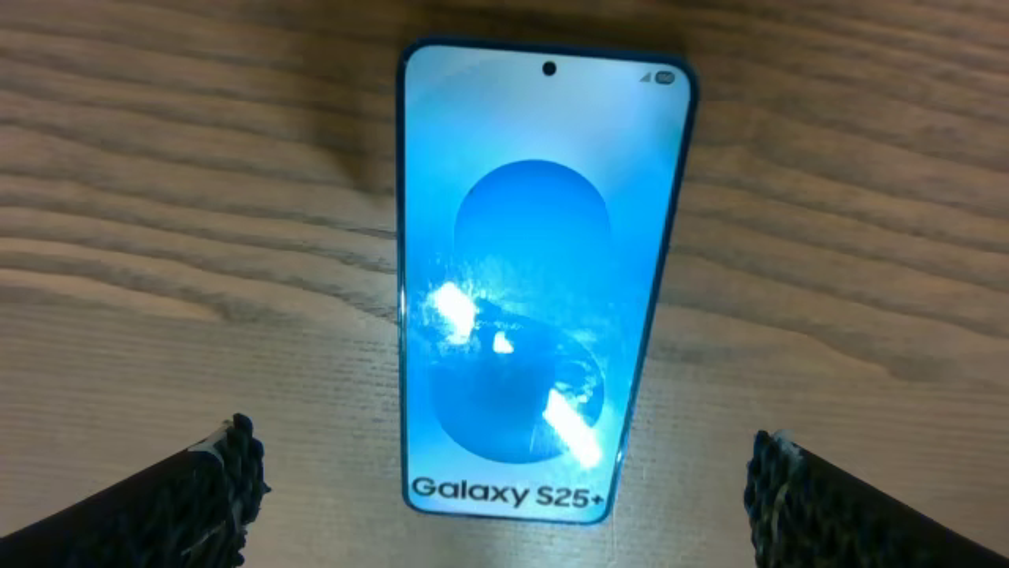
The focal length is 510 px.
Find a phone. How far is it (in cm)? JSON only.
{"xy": [544, 128], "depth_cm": 13.0}
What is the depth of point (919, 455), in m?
0.184
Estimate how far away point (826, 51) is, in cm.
13.1
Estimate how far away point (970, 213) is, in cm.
14.8
